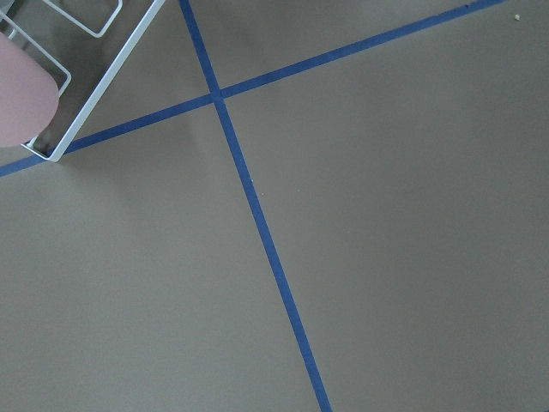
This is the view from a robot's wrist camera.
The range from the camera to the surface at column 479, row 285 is thirty-eight centimetres.
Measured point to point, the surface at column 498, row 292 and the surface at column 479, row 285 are two centimetres apart.
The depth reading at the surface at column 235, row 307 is thirty-eight centimetres.
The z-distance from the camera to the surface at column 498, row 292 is thirty-eight centimetres.
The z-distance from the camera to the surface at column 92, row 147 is thirty-nine centimetres.
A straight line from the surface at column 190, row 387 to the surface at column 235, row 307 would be nine centimetres long.
